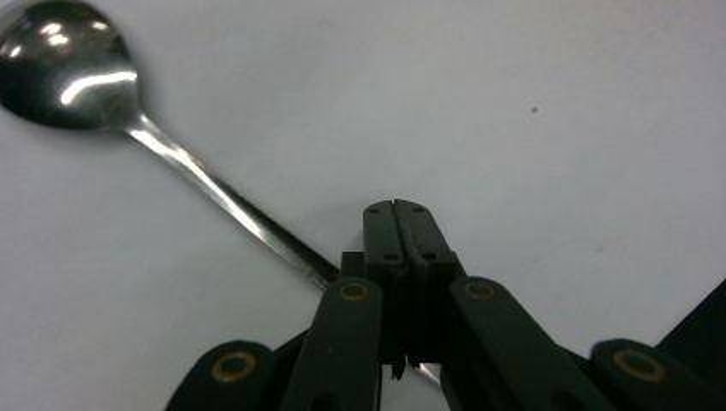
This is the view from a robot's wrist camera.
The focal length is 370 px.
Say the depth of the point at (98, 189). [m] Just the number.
0.104

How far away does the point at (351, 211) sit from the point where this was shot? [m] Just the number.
0.112

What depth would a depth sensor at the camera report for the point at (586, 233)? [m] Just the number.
0.120

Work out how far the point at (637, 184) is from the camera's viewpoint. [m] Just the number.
0.124

